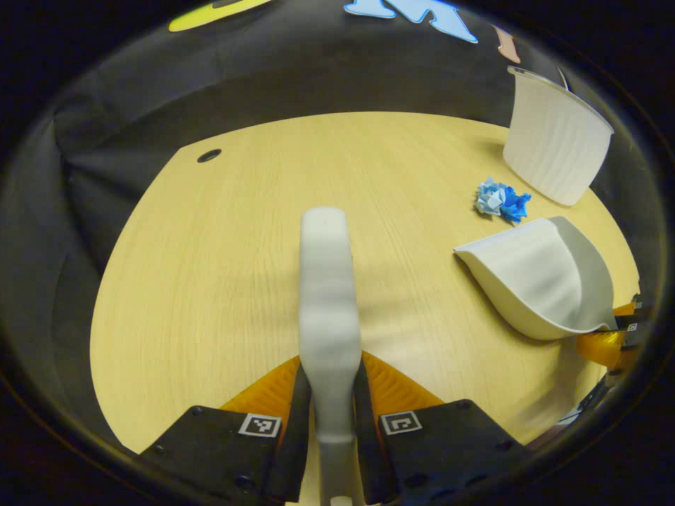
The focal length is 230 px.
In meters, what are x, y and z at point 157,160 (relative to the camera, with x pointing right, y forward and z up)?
(-0.529, 0.440, 0.316)

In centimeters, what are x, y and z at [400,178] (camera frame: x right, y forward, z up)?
(8.7, 28.2, 11.7)

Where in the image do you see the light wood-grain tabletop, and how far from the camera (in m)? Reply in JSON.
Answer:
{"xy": [216, 267], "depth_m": 0.210}

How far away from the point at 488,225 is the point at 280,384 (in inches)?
11.28

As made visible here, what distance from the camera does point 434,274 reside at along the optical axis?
198mm

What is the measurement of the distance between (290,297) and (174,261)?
16.0 cm

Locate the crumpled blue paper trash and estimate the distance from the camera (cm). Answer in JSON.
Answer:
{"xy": [501, 199], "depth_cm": 21.5}

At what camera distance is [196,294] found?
0.627 ft

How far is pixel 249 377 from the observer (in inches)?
5.69

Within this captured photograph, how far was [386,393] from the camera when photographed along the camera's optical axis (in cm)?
8.8

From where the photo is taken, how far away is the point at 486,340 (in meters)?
0.154

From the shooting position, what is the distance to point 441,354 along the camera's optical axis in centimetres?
15.3

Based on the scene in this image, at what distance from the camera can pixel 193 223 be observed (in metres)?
0.250

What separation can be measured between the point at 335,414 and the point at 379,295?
119 mm

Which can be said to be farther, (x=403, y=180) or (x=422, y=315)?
(x=403, y=180)

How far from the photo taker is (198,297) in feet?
0.619

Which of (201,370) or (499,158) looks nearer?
(201,370)

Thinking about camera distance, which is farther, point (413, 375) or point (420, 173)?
point (420, 173)

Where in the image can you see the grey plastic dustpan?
(535, 277)

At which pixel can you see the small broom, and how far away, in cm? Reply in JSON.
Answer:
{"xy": [326, 295], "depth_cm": 12.6}

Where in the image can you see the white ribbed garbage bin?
(555, 137)

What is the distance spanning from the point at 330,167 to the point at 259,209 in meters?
0.124
